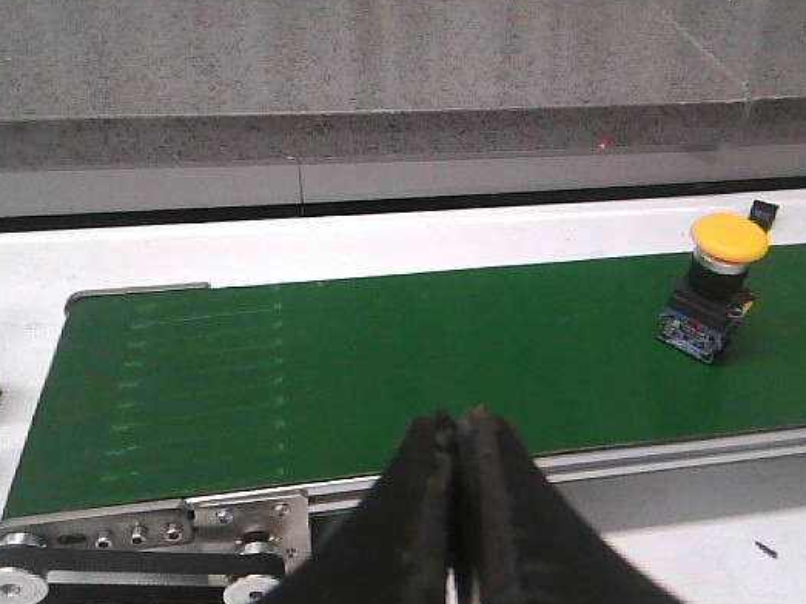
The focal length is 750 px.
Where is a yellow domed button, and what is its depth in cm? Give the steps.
Pixel: (726, 238)
Edge pixels: (694, 226), (767, 250)
Span in pixels = sqrt((767 - 694)^2 + (250 - 226)^2) = 77 px
Physical span ≈ 3.7 cm
Depth = focal length * physical span / span in pixels = 750 * 3.7 / 77 = 36.0 cm
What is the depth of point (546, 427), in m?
0.376
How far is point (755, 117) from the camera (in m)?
0.641
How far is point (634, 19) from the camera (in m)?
0.775
